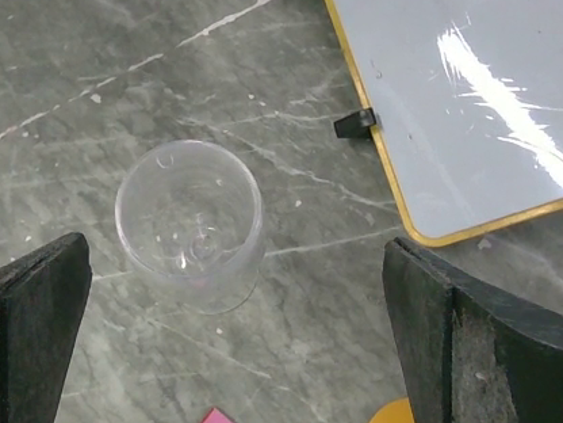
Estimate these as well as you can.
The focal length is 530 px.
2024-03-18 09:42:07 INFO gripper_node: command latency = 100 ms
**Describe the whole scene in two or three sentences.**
A clear, empty cup stands on a dark grey marble-patterned surface, seen from above between two dark gripper fingers. At the upper right lies a pale, shiny panel with a yellow-gold edge and a small black piece attached to its side. Bits of a pink object and an orange-yellow object peek in at the bottom.

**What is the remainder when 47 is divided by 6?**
5

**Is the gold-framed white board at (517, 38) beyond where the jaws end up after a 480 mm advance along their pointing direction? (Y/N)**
N

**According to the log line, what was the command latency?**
100 ms

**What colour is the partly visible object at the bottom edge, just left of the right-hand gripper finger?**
Orange-yellow

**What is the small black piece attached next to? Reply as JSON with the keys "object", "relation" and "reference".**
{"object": "small black piece", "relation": "next to", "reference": "edge of the pale panel"}

